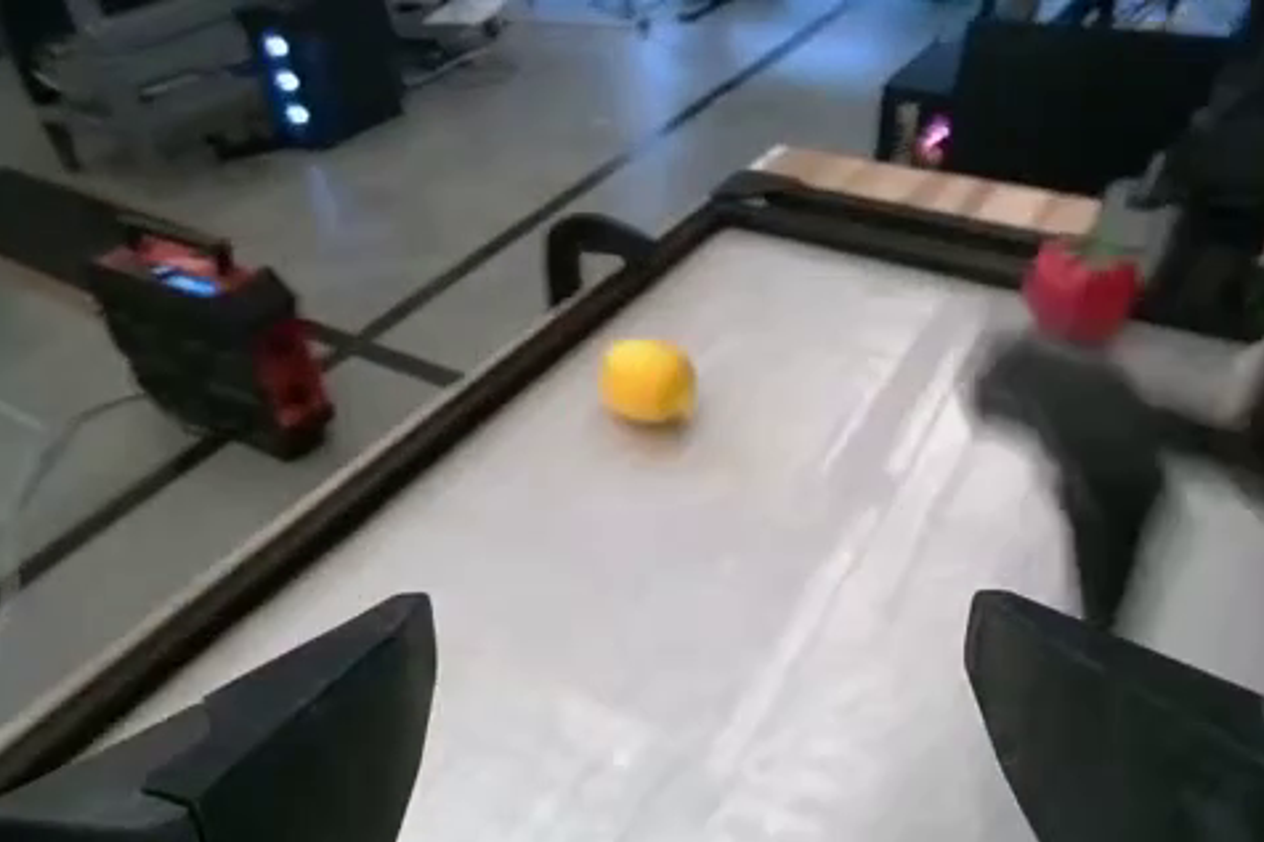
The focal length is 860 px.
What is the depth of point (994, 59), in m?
1.702
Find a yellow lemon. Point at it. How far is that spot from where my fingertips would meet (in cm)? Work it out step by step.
Where the fingertips would meet: at (701, 636), depth ≈ 11.0 cm
Yellow lemon: at (646, 370), depth ≈ 52.2 cm
Forward = object depth - fingertip depth = 52.2 - 11.0 = 41.2 cm
Right of the fingertips ≈ 0.5 cm
Down from the fingertips ≈ -8.9 cm
Total distance = √(forward² + right² + down²) = √(41.2² + 0.5² + (-8.9)²) = 42.2 cm
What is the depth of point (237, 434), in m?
1.922
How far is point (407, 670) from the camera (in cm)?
9.5
